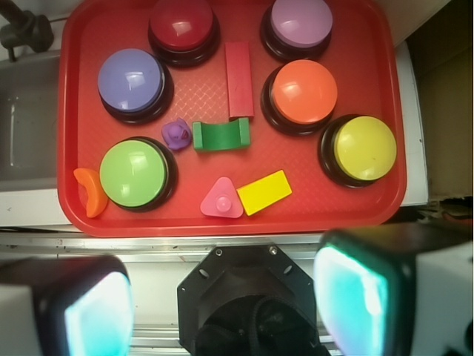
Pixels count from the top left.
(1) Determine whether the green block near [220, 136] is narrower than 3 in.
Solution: yes
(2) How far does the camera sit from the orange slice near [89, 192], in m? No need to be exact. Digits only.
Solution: 0.27
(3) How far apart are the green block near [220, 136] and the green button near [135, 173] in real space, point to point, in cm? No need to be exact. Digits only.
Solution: 10
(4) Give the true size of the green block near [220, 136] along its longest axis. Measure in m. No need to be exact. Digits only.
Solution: 0.06
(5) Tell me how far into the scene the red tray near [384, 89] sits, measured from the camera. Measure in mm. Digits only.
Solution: 298
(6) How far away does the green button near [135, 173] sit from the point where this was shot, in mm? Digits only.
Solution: 255
